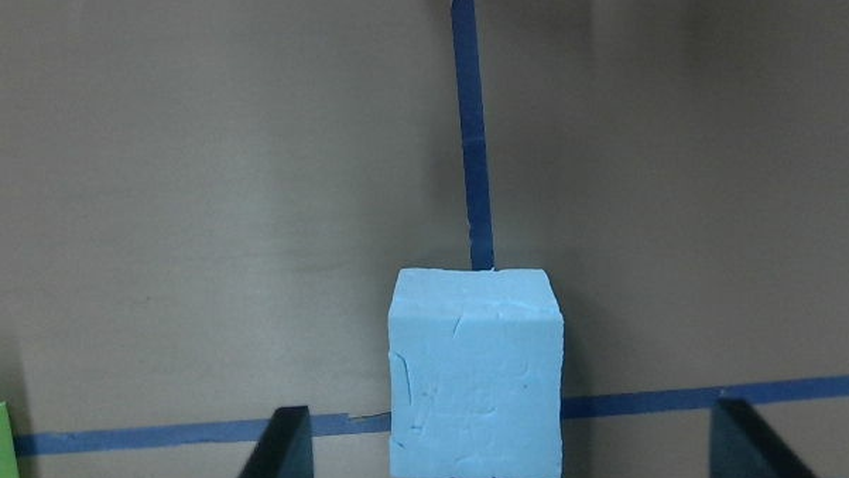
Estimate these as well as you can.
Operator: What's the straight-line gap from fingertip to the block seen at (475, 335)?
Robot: 0.063 m.
